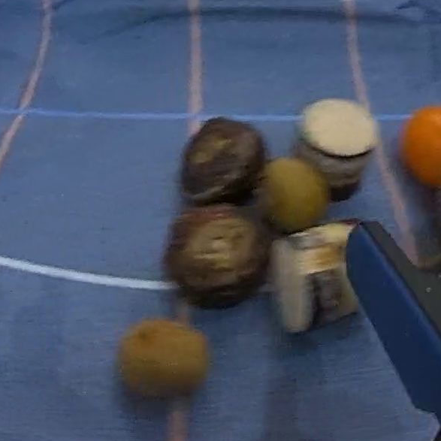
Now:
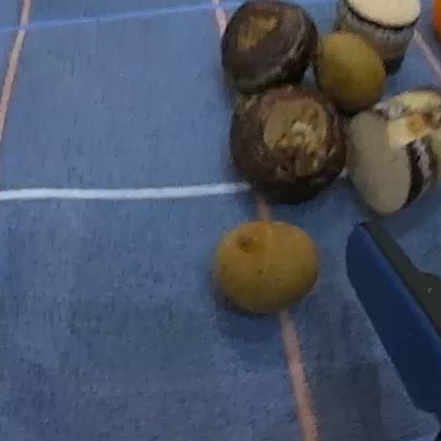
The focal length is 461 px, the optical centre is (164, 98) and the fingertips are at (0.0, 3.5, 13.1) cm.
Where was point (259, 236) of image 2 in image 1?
[153, 333]
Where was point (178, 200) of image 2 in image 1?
[110, 288]
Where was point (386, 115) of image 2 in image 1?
[298, 244]
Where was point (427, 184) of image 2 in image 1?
[332, 312]
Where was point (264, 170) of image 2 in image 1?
[185, 276]
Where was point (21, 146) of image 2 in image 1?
out of view
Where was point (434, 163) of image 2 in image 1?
[338, 295]
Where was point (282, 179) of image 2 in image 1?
[197, 287]
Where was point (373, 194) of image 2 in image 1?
[281, 313]
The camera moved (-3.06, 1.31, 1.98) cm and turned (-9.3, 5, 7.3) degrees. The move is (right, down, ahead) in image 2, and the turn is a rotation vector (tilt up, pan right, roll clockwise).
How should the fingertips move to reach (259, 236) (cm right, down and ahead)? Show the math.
Match in image 1: (153, 333)
Lens distortion: large, but it mostly cancels out here
Corrected for the turn = (153, 333) rotated by (9.3, -5, -7.3) degrees = (138, 248)
Parallax in x = 138 - 259 = -121 px
Pixels from centre = 138 - 164 = -26 px
Depth = (focal length · move right - pixels from centre · move ahead) / parallax = (461 · (-3.06) - (-26) · 1.98) / (-121) = (-1410.66 - (-51.48)) / (-121) = -1359.18 / (-121) = 11.2 cm
Right of the camera ≈ 2.4 cm
Down from the camera ≈ 3.5 cm
Offset = (right, down, depth) - fingertips = (2.4, 3.5, 11.2) - (0.0, 3.5, 13.1) = (2.4, 0.0, -1.9) cm
Between the fingers? maybe
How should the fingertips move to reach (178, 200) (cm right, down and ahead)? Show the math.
Match in image 1: (110, 288)
Lens distortion: large, but it mostly cancels out here
Corrected for the turn = (110, 288) rotated by (9.3, -5, -7.3) degrees = (92, 215)
Parallax in x = 92 - 178 = -86 px
Pixels from centre = 92 - 164 = -72 px
Depth = (focal length · move right - pixels from centre · move ahead) / parallax = (461 · (-3.06) - (-72) · 1.98) / (-86) = (-1410.66 - (-142.56)) / (-86) = -1268.1 / (-86) = 14.7 cm
Right of the camera = (x - centre x) · depth / focal length = (178 - 164) · 14.7 / 461 = 0.4 cm
Down from the camera = (y - centre y) · depth / focal length = (200 - 98) · 14.7 / 461 = 3.3 cm
Offset = (right, down, depth) - fingertips = (0.4, 3.3, 14.7) - (0.0, 3.5, 13.1) = (0.4, -0.2, 1.6) cm
Between the fingers? no
